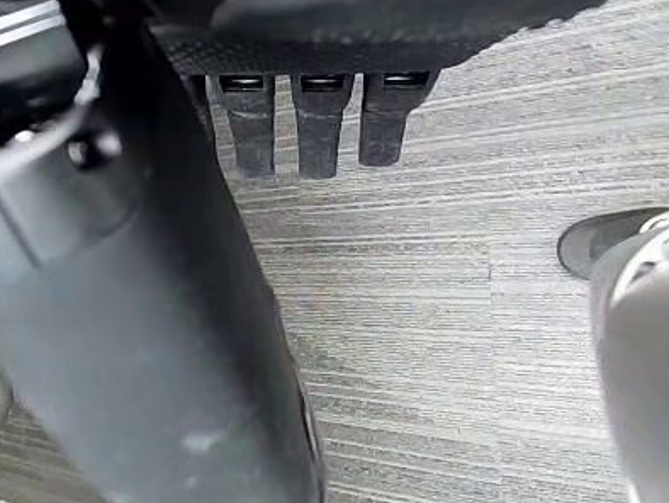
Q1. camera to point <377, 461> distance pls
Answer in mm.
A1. 671 millimeters

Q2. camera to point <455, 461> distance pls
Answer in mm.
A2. 637 millimeters

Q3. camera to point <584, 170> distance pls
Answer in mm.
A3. 576 millimeters

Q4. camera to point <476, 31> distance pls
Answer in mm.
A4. 65 millimeters

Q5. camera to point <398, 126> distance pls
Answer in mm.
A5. 151 millimeters

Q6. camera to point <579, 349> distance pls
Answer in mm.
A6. 587 millimeters

